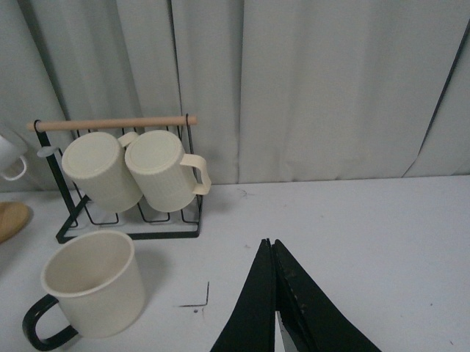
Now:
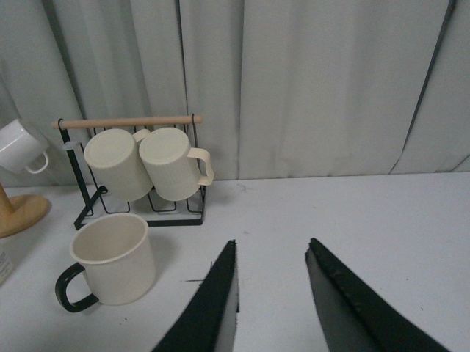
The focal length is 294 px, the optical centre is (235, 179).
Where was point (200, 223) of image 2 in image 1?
[197, 235]
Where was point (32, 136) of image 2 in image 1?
[7, 140]
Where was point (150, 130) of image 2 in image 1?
[140, 132]
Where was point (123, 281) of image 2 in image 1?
[105, 314]
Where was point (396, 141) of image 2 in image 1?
[413, 142]
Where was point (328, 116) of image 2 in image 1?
[338, 115]
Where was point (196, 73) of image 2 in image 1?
[190, 68]
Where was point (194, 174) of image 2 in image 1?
[189, 182]
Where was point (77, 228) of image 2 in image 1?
[59, 242]
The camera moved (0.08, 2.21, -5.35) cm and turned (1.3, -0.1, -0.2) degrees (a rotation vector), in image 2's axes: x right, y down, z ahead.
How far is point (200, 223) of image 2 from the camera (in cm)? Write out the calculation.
Match in image 1: (197, 235)
Lens distortion: small
Corrected for the turn = (197, 235) rotated by (-1.3, 0.1, 0.2) degrees = (197, 242)
Shift in y = 242 − 223 = 19 px
Pixels from centre = 242 − 179 = 63 px
Depth = (focal length × move down − pixels from centre × move ahead) ÷ shift = (294 × 2.21 − 63 × (-5.35)) ÷ 19 = (649.74 − (-337.05)) ÷ 19 = 986.79 ÷ 19 = 51.9 cm
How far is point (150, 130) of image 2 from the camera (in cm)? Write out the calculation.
Match in image 1: (140, 132)
Lens distortion: small
Corrected for the turn = (140, 132) rotated by (-1.3, 0.1, 0.2) degrees = (141, 139)
Shift in x = 141 − 150 = -9 px, too small to triangulate
Depth ≈ 51.7 cm
